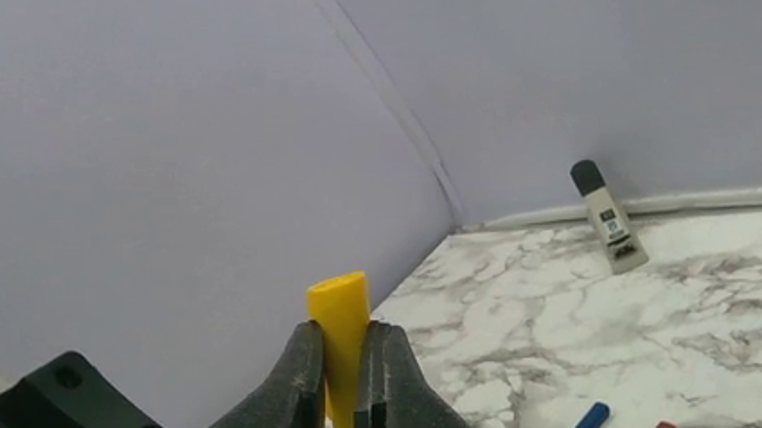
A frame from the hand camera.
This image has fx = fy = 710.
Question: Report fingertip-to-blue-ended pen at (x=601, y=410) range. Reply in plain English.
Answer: Around 15.1 in to the blue-ended pen at (x=601, y=410).

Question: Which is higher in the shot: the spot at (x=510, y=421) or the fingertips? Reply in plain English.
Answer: The fingertips are higher in the shot.

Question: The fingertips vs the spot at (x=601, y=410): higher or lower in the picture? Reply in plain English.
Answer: The fingertips are higher in the picture.

